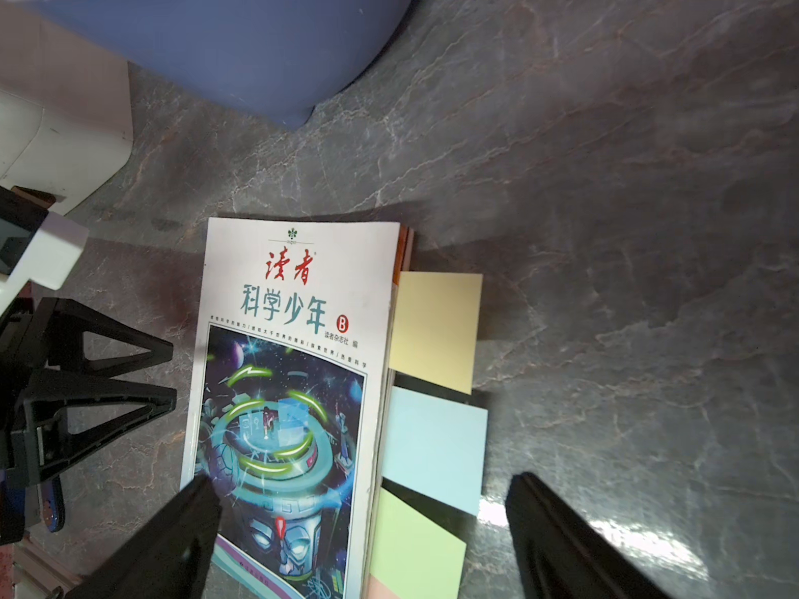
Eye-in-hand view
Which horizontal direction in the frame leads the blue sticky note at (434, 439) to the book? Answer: Left.
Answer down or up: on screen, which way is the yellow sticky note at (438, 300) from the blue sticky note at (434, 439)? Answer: Up.
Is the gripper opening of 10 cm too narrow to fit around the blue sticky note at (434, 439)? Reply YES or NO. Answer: NO.
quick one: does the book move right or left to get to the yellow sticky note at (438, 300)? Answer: Right.
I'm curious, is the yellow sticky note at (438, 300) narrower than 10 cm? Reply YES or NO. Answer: YES.
